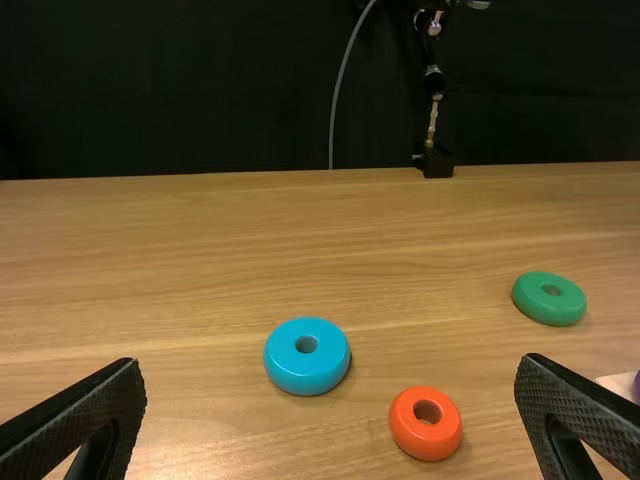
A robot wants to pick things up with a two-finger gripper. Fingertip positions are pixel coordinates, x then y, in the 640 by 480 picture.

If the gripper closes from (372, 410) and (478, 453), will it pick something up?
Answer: Yes

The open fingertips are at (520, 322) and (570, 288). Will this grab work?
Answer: Yes

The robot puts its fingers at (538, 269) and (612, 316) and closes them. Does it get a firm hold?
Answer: No

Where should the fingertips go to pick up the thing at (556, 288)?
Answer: [[500, 286], [595, 323]]

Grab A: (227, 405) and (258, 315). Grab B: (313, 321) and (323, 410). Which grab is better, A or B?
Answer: B

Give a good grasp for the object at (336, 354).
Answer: [[250, 361], [363, 361]]

